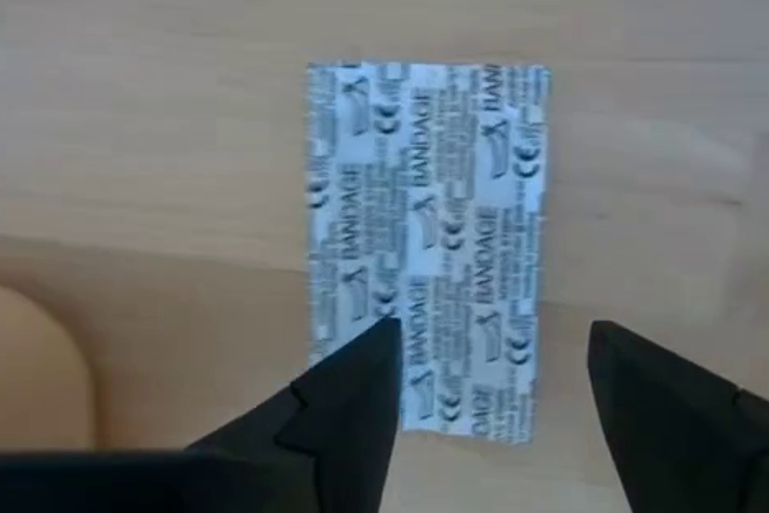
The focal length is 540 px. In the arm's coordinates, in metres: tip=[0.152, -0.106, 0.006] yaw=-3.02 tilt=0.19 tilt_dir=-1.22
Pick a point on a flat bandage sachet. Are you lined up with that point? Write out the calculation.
Flat bandage sachet: pixel (426, 249)
Going straight down, the gripper lands at: (497, 315)
Offset right in the image ≈ -0.017 m
Offset up in the image ≈ 0.016 m
Image right, in the arm's axes = (cos(yaw), sin(yaw)) = (cos(-3.02), sin(-3.02)) = (-0.993, -0.121)
Image up, in the arm's axes = (-sin(yaw), cos(yaw)) = (0.121, -0.993)
Move = offset right * image right + offset up * image up = -0.017 * (-0.993, -0.121) + 0.016 * (0.121, -0.993) = (0.019, -0.014) m
Target = tip + move = (0.152, -0.106) + (0.019, -0.014) = (0.171, -0.120) m
Length of the move = sqrt(0.019^2 + (-0.014)^2) = 0.024 m
Lined up (within 0.02 m)? 0.024 >= 0.02, so no
